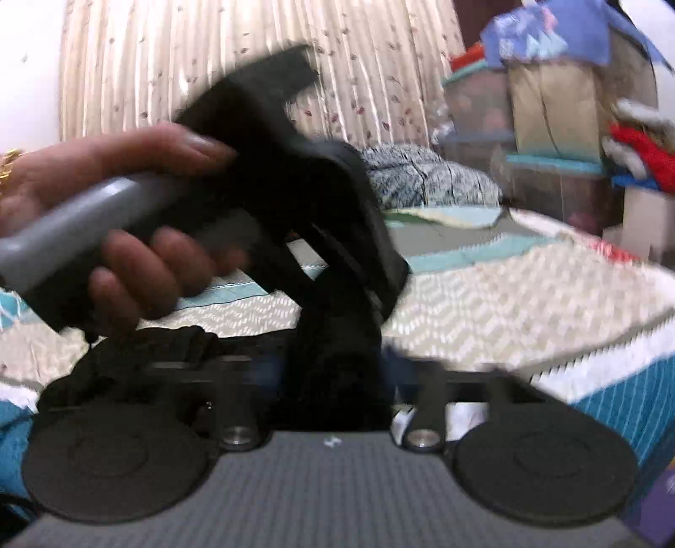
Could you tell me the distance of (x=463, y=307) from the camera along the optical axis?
1.138ft

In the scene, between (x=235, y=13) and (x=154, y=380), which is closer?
(x=154, y=380)

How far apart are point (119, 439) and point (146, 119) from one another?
1.37 meters

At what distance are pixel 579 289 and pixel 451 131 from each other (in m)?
1.20

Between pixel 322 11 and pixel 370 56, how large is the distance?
32.6 cm

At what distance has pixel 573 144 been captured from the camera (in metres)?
0.52

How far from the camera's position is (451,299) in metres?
0.38

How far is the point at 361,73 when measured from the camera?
4.011 feet

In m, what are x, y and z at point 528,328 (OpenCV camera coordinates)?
(0.204, 0.059, 0.274)

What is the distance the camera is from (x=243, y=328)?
408 millimetres

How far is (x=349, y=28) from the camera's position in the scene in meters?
1.13

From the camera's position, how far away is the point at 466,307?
34.5 cm

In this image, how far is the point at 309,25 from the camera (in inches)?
44.10

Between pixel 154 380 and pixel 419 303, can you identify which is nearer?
pixel 154 380

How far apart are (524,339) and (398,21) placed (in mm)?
1509

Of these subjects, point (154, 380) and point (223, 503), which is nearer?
point (223, 503)

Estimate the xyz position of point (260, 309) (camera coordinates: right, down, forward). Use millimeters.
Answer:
(-99, 56, 449)
